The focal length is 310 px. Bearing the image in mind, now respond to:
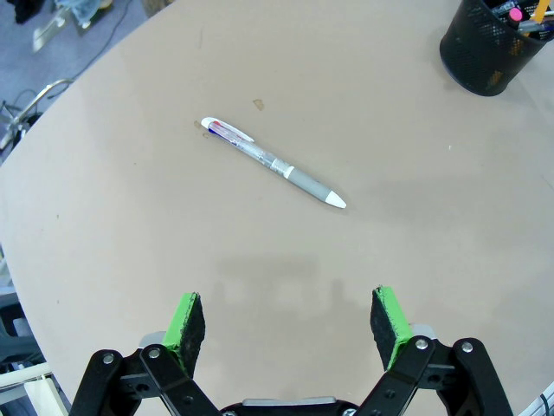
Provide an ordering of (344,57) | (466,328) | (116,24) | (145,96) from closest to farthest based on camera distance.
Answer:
(466,328) → (344,57) → (145,96) → (116,24)

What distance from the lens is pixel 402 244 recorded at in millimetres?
234

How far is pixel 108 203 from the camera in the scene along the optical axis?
274 mm

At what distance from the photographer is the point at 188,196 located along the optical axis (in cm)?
26.3

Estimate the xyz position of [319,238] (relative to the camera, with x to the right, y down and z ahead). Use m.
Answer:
(0.034, 0.020, 0.244)

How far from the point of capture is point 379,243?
0.24 metres

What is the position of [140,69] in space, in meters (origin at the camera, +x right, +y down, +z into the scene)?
(-0.143, -0.150, 0.286)

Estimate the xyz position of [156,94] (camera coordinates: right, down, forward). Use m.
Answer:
(-0.119, -0.117, 0.279)

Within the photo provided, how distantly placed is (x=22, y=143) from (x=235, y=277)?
33.3cm

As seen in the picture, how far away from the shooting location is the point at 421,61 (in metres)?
0.25

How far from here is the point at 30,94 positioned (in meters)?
1.39

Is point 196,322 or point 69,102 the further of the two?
point 69,102

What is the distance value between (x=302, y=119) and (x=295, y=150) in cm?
2.8

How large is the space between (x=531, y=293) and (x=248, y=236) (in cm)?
26.4

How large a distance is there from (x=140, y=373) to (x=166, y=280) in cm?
17.6

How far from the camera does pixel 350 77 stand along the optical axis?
254 mm

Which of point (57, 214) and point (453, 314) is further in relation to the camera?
point (57, 214)

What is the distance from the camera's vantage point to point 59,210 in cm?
28.4

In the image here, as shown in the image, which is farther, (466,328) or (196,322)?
(466,328)

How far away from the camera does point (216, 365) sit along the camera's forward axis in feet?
0.80

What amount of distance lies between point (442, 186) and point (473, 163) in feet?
0.13

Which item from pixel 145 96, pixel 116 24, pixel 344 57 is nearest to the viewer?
pixel 344 57

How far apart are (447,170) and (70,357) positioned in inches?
16.49
